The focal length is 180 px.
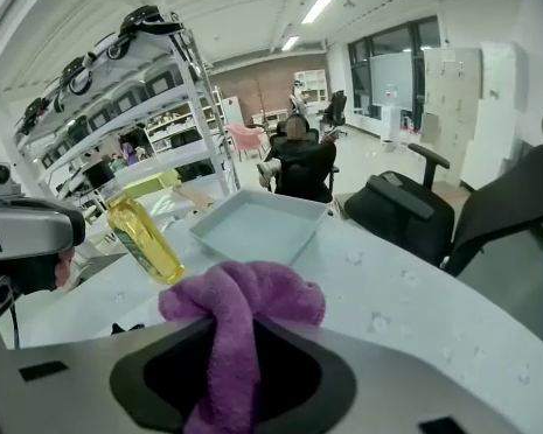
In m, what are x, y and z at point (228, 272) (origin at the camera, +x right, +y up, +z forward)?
(-0.026, -0.035, 0.104)

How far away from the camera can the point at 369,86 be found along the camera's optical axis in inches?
156.58

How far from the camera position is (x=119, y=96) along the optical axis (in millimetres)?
859

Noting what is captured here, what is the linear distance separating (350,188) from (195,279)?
8.033 feet

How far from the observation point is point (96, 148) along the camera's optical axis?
1.265m

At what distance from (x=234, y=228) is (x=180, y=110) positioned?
21.973ft

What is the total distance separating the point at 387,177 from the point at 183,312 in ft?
3.643

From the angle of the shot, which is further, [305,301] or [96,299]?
[96,299]

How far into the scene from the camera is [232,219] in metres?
0.353

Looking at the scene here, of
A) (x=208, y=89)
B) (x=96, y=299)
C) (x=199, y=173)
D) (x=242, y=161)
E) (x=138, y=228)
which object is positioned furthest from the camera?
(x=242, y=161)

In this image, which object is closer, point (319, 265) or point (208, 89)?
point (319, 265)

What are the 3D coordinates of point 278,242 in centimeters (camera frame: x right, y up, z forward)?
(1.2, -4.0, 28.4)

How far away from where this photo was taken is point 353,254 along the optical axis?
0.240 m

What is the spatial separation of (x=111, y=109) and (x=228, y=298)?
1684 millimetres

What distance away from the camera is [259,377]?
0.074m

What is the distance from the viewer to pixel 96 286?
0.241 m

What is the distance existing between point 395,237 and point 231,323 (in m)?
0.707

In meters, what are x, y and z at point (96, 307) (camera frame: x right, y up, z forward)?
(-0.315, -0.166, 0.201)

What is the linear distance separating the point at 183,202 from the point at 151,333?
4.753ft

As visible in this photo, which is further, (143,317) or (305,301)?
(143,317)

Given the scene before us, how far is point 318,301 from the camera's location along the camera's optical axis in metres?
0.102

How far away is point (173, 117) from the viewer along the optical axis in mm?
5125

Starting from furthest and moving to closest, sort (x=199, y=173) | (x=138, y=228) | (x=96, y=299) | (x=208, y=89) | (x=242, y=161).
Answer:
(x=242, y=161), (x=199, y=173), (x=208, y=89), (x=96, y=299), (x=138, y=228)
